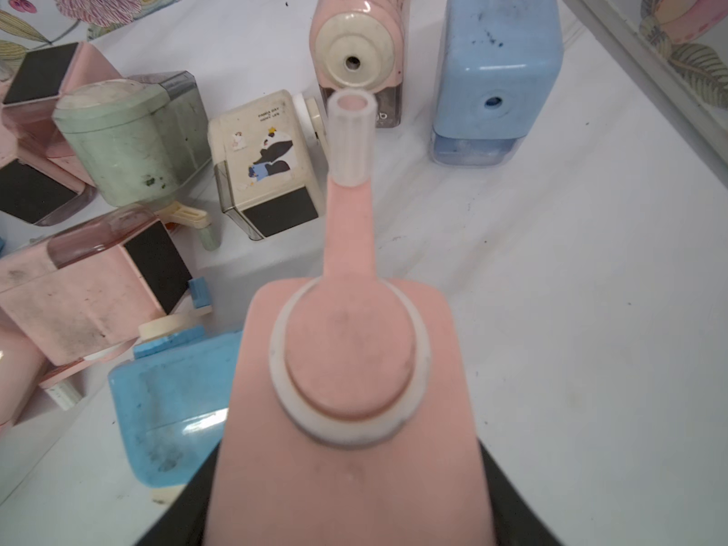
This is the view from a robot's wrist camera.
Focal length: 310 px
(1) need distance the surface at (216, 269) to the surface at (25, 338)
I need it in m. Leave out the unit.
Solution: 0.106
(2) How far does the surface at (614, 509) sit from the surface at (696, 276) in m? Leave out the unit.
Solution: 0.123
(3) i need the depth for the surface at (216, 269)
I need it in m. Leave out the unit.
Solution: 0.208
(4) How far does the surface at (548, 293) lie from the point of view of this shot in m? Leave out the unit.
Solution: 0.188
